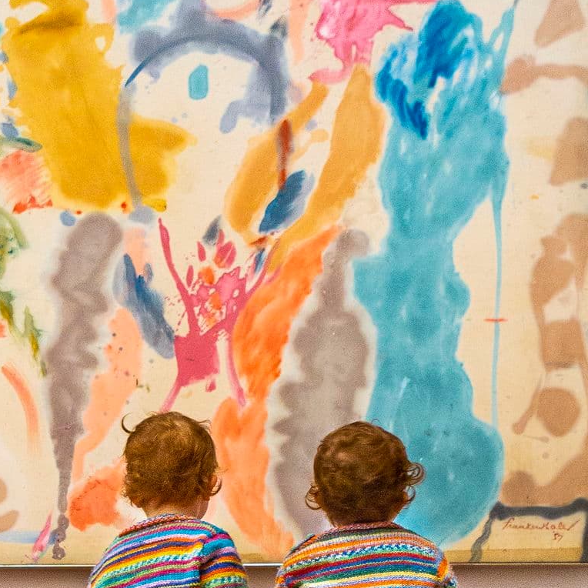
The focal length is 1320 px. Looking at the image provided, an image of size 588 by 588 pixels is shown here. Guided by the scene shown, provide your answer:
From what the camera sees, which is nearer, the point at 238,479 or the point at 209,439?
the point at 209,439

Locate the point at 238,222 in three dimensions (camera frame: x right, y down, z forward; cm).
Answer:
(-12, -16, 290)

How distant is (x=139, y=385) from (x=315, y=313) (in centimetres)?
42

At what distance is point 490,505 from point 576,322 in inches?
17.3

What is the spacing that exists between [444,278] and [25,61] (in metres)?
1.04

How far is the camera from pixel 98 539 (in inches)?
111

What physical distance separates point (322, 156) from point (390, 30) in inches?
12.5

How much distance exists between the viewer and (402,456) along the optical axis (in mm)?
2368

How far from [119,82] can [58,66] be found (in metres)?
0.14

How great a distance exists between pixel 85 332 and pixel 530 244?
99cm

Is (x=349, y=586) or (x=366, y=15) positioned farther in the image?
(x=366, y=15)

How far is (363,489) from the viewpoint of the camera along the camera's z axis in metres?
2.33

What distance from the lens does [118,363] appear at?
9.37 feet

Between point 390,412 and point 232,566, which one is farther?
point 390,412

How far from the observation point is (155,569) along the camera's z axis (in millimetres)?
2259

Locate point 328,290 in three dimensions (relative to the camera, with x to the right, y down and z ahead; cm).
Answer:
(7, -1, 288)

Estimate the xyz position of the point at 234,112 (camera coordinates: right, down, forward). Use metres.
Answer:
(-0.13, -0.40, 2.92)

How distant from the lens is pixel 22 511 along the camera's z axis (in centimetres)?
281

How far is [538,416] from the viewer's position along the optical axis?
113 inches

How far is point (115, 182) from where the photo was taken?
114 inches

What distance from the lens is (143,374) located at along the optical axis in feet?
9.36
